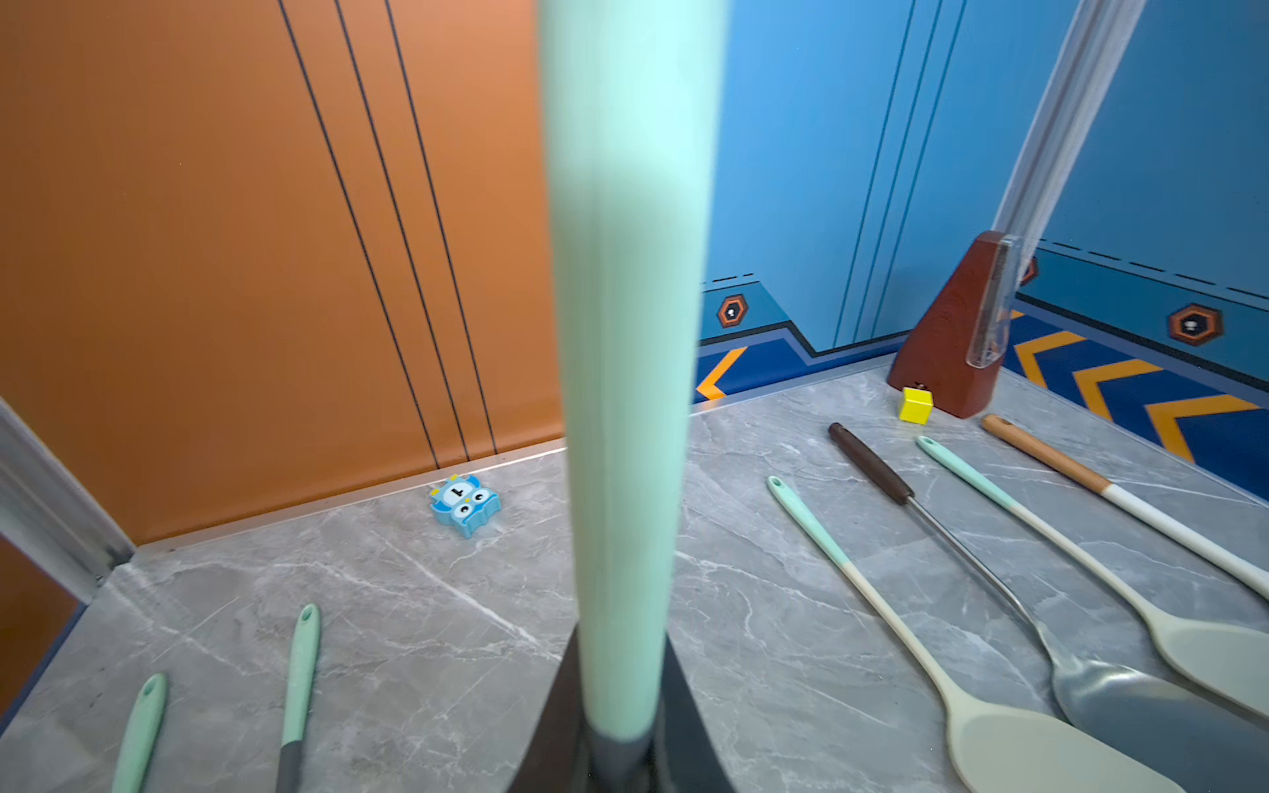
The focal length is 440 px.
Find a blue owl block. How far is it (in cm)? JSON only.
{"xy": [464, 505], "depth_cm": 46.5}
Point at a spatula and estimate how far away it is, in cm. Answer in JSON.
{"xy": [1015, 750], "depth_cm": 29.5}
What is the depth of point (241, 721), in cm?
33.1
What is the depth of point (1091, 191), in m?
0.584
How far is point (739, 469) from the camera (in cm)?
51.4
